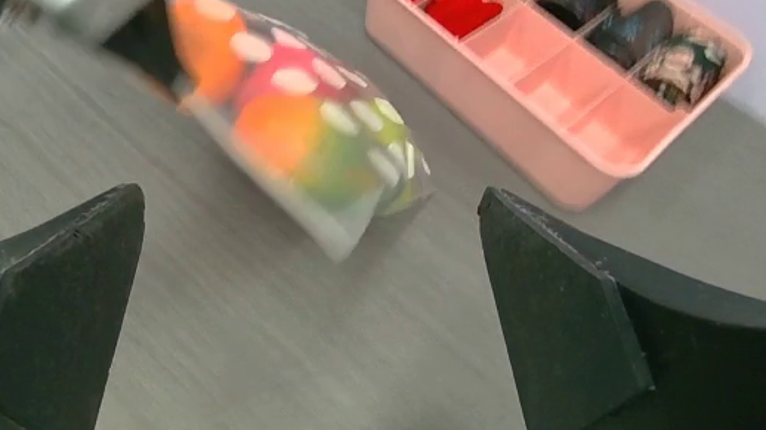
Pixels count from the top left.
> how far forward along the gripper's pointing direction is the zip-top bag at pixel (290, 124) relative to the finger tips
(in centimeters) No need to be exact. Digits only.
14
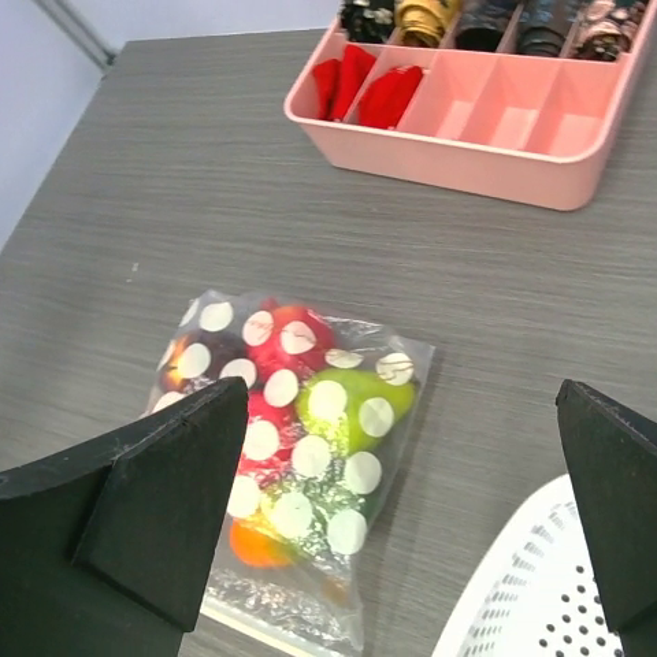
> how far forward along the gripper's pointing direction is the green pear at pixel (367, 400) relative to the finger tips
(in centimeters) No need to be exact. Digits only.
13
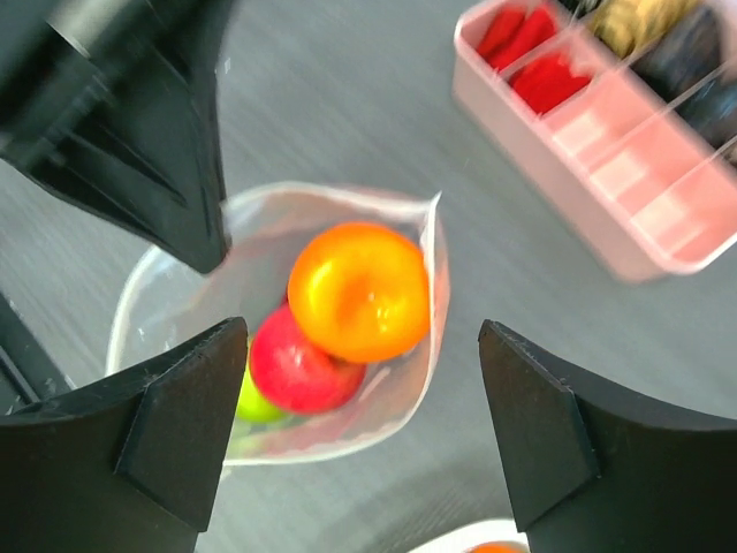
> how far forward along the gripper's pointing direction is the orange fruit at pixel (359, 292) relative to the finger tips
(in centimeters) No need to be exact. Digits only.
7
